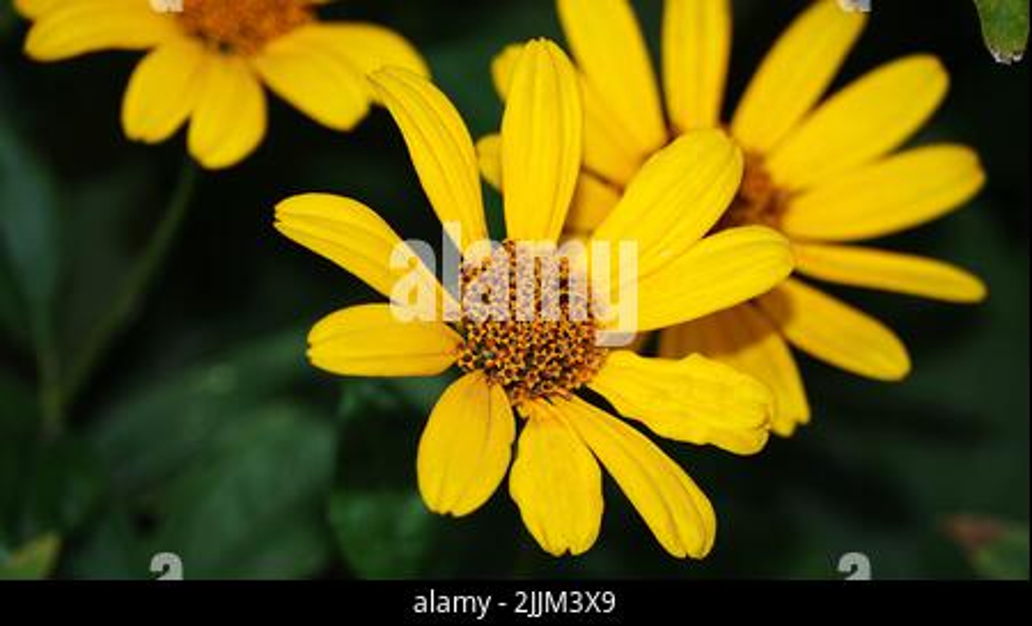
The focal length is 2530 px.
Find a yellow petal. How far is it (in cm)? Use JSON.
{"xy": [542, 143], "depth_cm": 30.0}
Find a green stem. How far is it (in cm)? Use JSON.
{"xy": [131, 287], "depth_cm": 34.9}
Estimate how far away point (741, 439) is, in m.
0.287
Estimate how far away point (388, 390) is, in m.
0.329
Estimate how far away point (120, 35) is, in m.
0.322
